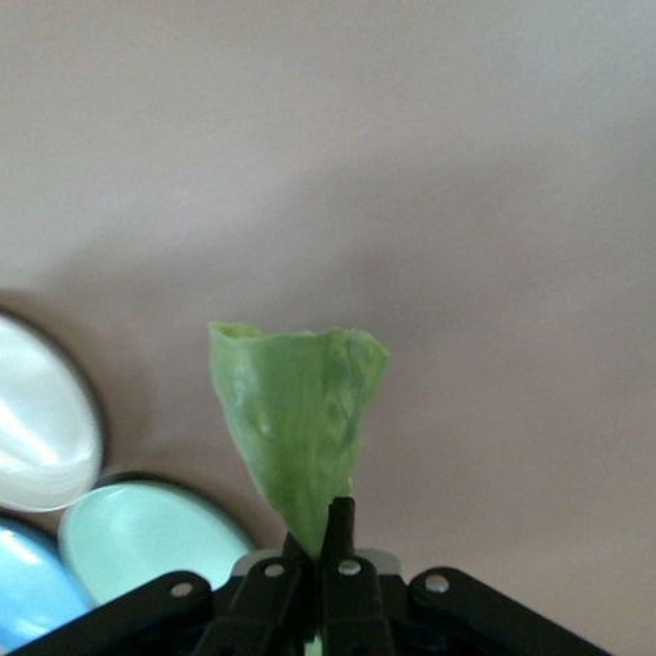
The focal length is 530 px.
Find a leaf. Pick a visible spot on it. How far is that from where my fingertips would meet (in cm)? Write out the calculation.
Where the fingertips would meet: pixel (325, 522), depth ≈ 16.4 cm
Leaf: pixel (294, 392), depth ≈ 13.9 cm
Forward = object depth − fingertip depth = 13.9 − 16.4 = -2.5 cm
Right of the fingertips ≈ -0.6 cm
Down from the fingertips ≈ -4.3 cm
Straight-line distance = √(forward² + right² + down²) = √((-2.5)² + (-0.6)² + (-4.3)²) = 5.0 cm
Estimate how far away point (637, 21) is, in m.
0.25
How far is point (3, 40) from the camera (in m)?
0.33
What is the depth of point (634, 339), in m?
0.30
